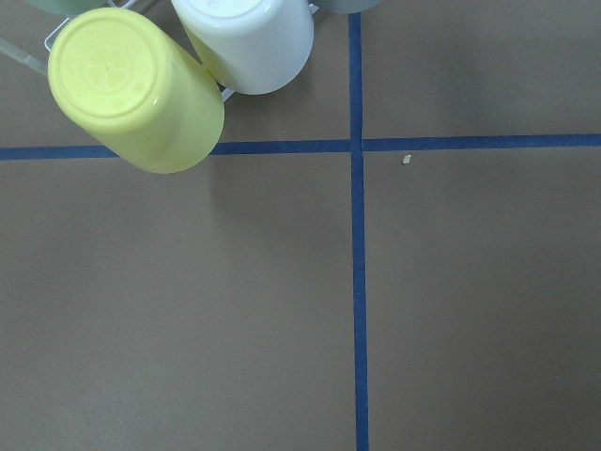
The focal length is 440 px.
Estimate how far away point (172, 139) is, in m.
0.224
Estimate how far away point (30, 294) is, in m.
0.353
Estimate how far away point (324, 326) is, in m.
0.346
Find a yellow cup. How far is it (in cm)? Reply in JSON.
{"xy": [124, 82], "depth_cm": 19.2}
